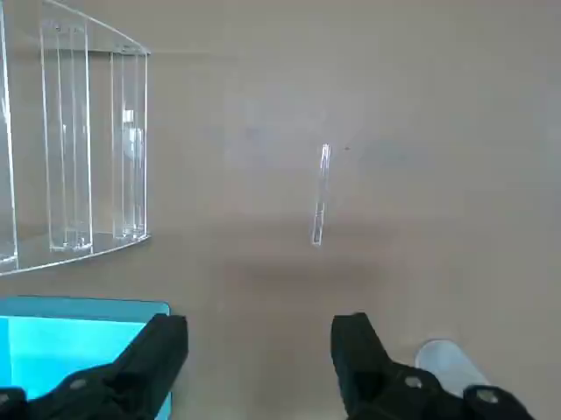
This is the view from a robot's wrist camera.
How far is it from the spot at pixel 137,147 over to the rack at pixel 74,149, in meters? 0.110m
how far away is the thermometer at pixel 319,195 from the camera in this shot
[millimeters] 585mm
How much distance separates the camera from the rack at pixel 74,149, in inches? 22.7in
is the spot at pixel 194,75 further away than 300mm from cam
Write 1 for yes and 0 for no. 1
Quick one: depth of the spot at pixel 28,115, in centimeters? 57.2cm
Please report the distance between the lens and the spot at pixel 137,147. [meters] 0.577m
